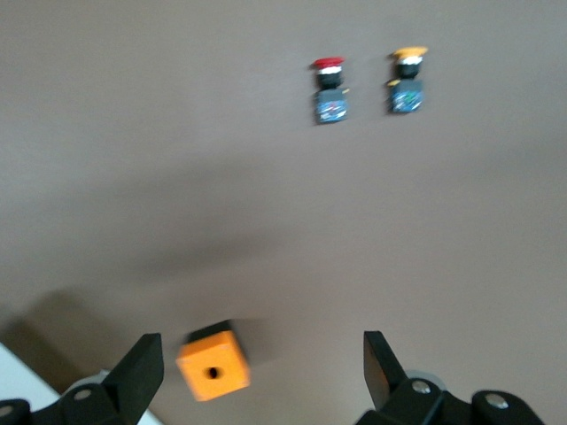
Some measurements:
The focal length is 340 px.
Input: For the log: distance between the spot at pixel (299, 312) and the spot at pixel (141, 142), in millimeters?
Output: About 339 millimeters.
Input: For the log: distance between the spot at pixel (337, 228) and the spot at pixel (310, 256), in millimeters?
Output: About 57 millimeters.
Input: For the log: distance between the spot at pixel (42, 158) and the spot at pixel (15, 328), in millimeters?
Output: About 263 millimeters.
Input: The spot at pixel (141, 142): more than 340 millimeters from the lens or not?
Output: Yes.
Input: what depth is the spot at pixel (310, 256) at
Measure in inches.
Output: It's about 20.3 inches away.
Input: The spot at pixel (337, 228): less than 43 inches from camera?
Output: Yes.
